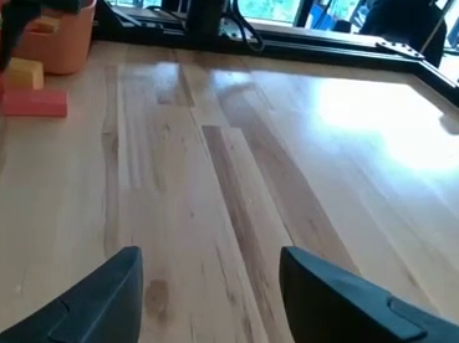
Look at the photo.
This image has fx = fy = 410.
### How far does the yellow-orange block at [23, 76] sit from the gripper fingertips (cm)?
36.8

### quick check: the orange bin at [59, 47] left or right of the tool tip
left

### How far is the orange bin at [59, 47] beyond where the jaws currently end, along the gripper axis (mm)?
374

